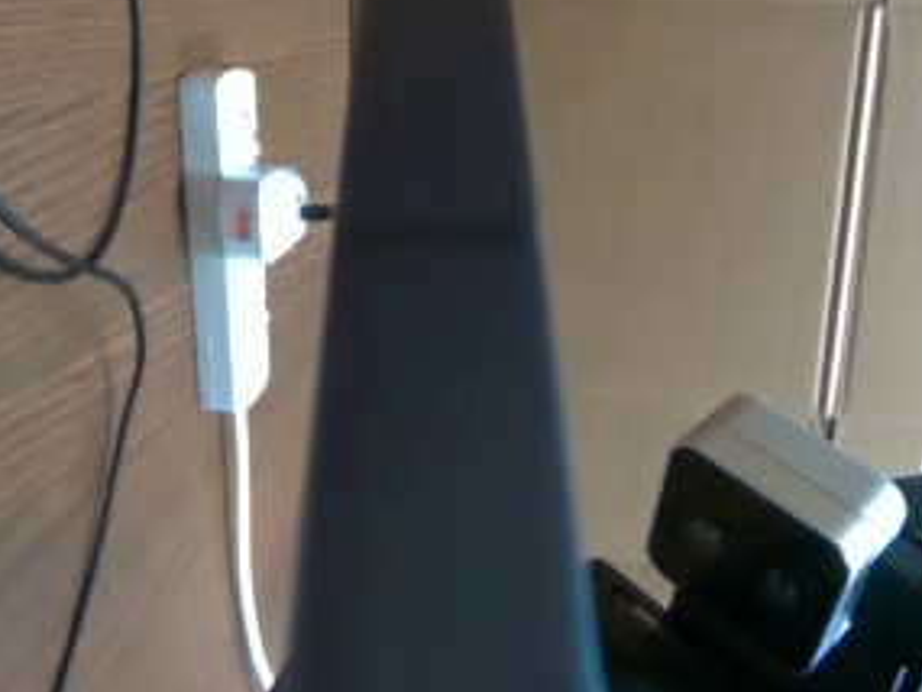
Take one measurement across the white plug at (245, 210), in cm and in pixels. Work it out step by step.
Physical size ≈ 20.2 cm
Edge pixels: (238, 68), (256, 394)
Apparent size = √((256 - 238)² + (394 - 68)²) = 326 px
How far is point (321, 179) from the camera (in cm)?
84.6
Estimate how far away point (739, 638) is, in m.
0.226
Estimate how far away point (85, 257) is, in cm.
50.6
